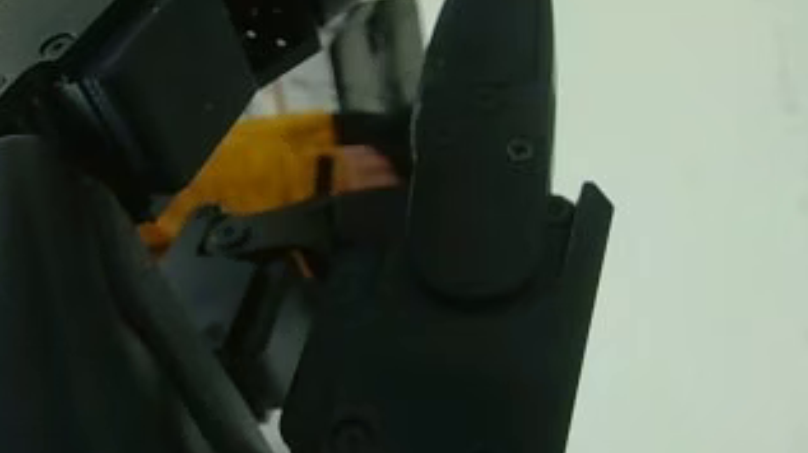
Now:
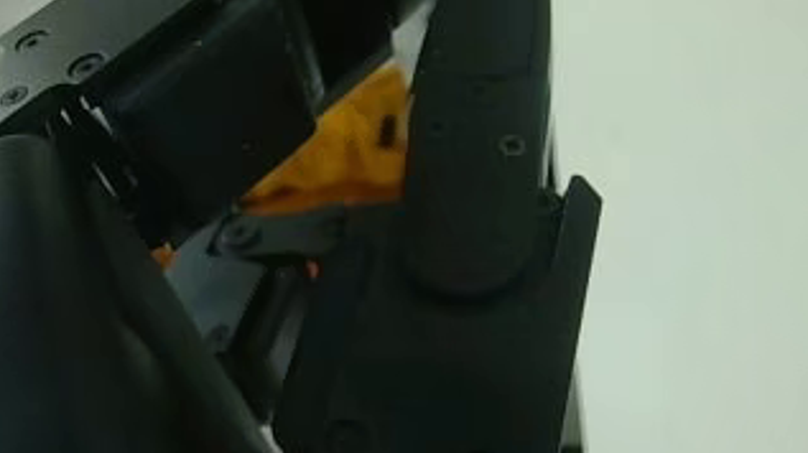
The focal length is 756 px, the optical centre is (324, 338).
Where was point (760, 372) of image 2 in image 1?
[636, 385]
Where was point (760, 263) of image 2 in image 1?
[629, 285]
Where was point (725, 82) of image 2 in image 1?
[588, 121]
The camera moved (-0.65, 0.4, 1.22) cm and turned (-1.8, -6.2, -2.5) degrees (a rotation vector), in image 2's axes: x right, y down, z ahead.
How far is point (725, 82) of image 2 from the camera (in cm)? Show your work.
Match in image 1: (588, 121)
Lens distortion: small
Corrected for the turn = (588, 121) rotated by (1.8, 6.2, 2.5) degrees = (697, 99)
Shift in x = 697 - 725 = -28 px
Pixels from centre = 697 - 324 = 373 px
Depth = (focal length * move right - pixels from centre * move ahead) / shift = (756 * (-0.65) - 373 * 1.22) / (-28) = (-491.4 - 455.06) / (-28) = -946.46 / (-28) = 33.8 cm
